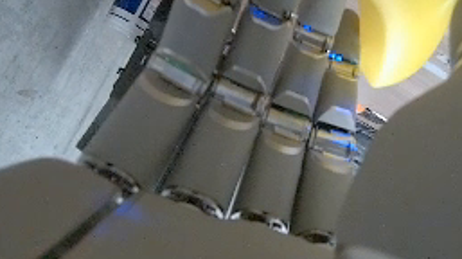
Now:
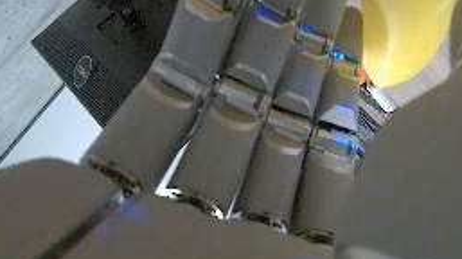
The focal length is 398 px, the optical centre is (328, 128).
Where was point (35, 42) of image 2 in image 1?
[79, 145]
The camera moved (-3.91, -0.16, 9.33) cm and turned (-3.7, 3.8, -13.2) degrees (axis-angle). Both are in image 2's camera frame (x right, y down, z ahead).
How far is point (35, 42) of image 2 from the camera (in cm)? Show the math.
Same point in image 1: (79, 145)
Lens distortion: small, but non-square pixels can throw off triangulation
Estimated depth ≈ 96.7 cm
